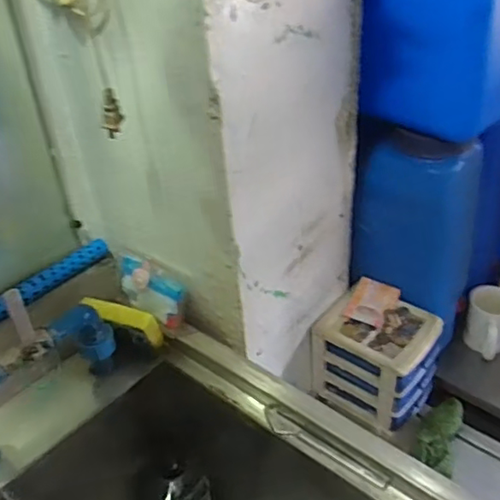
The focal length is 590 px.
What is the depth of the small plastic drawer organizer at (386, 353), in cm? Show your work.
Endpoints: (314, 324), (430, 394)
Real size ≈ 21.7 cm
Size in the image = sqrt((430 - 314)^2 + (394 - 324)^2) = 135 px
Depth = focal length * real size / size in the image = 590 * 21.7 / 135 = 94.8 cm
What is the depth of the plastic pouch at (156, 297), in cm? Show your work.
Endpoints: (118, 265), (183, 313)
Real size ≈ 10.5 cm
Size in the image = sqrt((183 - 118)^2 + (313 - 265)^2) = 81 px
Depth = focal length * real size / size in the image = 590 * 10.5 / 81 = 76.5 cm
